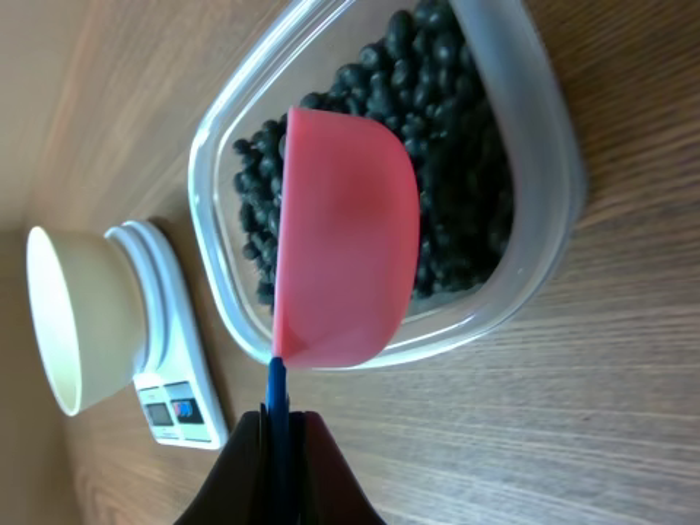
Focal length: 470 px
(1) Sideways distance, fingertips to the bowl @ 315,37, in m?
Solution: Right by 0.01 m
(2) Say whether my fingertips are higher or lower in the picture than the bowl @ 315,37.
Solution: Lower
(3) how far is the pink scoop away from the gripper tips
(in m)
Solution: ~0.05 m
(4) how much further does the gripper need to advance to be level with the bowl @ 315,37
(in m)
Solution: ~0.11 m
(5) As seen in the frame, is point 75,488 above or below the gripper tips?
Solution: Below
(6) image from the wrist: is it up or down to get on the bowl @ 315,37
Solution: Up
